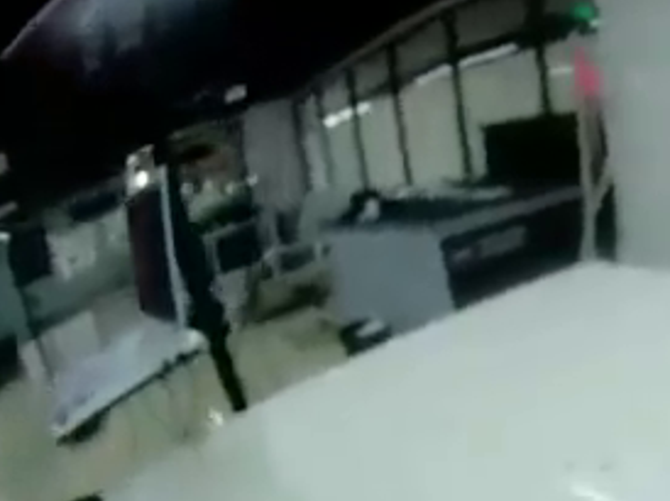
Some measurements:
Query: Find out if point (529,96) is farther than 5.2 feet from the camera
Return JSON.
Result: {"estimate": true}
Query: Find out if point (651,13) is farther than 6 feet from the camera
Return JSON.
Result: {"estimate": true}
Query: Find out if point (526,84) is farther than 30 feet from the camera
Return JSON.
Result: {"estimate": false}
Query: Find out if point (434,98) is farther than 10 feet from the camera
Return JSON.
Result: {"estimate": true}
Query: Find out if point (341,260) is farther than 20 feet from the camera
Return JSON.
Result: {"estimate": false}
